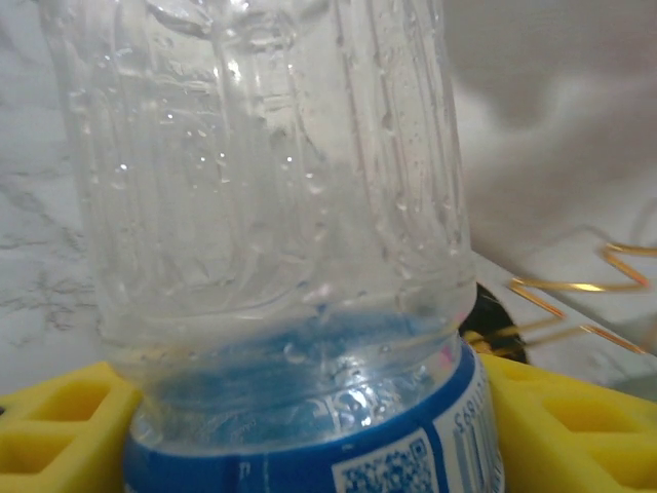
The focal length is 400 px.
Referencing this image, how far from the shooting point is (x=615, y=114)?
1.036 ft

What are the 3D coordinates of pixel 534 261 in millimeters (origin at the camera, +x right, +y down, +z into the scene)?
(255, 20, 492)

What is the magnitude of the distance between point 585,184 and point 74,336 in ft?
1.425

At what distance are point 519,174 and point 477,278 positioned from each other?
12.7cm

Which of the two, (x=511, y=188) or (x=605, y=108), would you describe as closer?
(x=605, y=108)

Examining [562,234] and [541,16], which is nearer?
[541,16]

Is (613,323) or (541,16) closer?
(541,16)

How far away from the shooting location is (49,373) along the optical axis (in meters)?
0.220

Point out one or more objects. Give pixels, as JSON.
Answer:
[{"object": "clear plastic bottle", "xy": [277, 205]}]

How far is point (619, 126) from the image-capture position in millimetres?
324

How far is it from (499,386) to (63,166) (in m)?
0.300

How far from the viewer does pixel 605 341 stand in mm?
542

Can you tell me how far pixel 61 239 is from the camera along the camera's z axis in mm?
252

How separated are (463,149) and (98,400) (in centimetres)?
36.2

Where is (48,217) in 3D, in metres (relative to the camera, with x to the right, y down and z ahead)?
(-0.177, -0.018, 0.253)

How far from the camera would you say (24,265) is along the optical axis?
235 millimetres

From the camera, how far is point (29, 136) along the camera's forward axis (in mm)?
269

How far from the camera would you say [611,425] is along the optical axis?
6.3 centimetres
